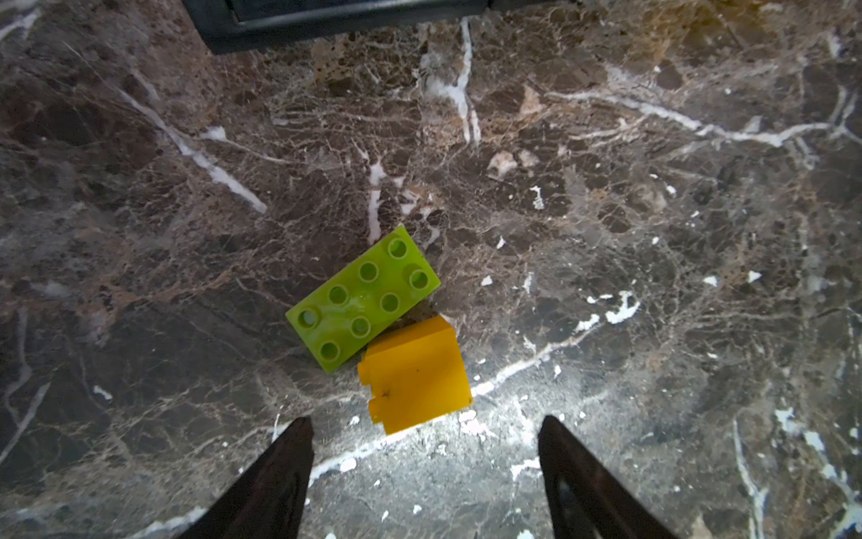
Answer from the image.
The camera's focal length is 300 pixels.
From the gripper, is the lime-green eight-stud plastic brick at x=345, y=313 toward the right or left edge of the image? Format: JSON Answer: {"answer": "left"}
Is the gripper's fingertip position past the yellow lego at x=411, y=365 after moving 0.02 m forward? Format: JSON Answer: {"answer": false}
